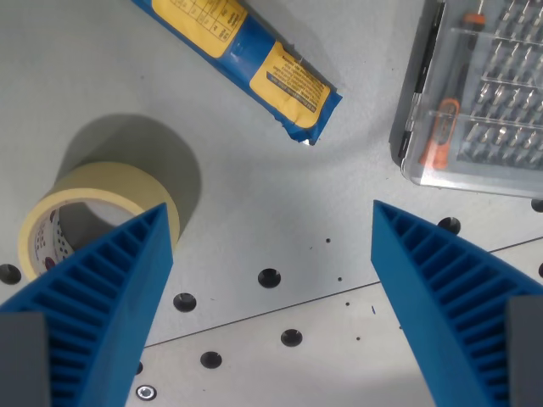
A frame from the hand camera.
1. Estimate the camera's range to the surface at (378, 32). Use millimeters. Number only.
325
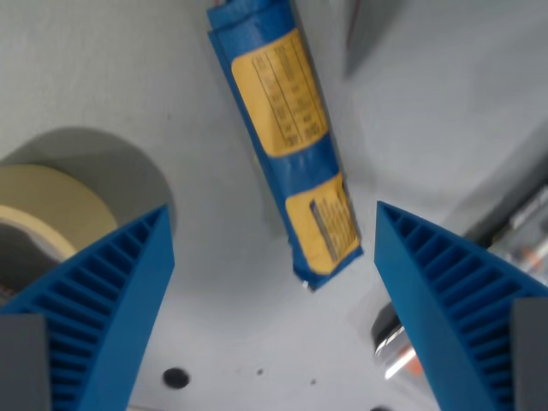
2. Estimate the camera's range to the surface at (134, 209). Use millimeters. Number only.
287
